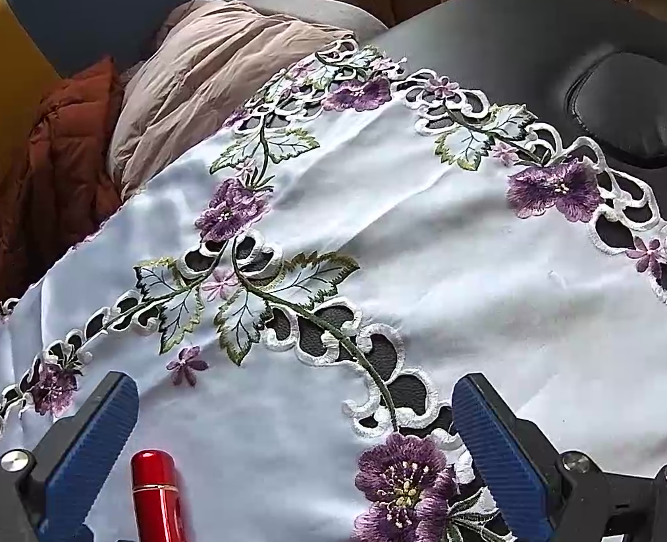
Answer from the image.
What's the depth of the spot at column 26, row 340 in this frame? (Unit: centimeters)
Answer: Close to 31.0 centimeters.
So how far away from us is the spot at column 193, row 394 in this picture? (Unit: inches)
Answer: The spot at column 193, row 394 sits about 8.9 inches away.
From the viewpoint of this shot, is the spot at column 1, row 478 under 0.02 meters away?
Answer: No.
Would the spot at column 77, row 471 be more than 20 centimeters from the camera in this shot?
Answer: No.
